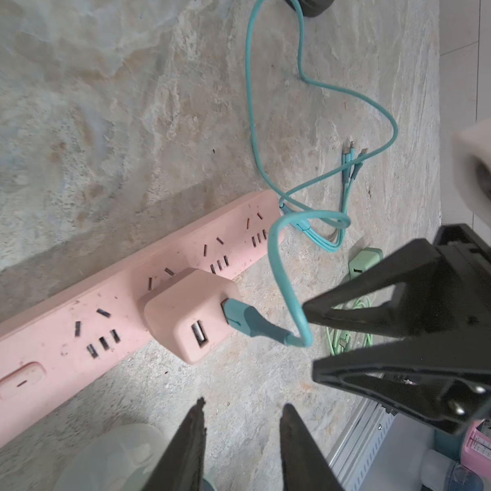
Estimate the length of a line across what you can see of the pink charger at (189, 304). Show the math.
Actual size ≈ 4.3 cm
Edge pixels: (169, 282), (222, 341)
Apparent size = √((222 − 169)² + (341 − 282)²) = 79 px
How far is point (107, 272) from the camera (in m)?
0.153
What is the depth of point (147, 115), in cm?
17.3
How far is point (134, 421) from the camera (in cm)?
19.0
